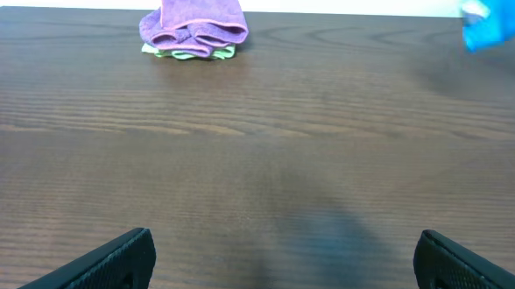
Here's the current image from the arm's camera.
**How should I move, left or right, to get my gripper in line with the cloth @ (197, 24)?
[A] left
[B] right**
A

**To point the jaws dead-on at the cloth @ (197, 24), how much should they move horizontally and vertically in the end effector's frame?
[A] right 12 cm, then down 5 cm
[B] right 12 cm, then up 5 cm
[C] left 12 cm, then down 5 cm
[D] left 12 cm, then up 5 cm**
D

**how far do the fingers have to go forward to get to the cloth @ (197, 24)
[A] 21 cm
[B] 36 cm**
B

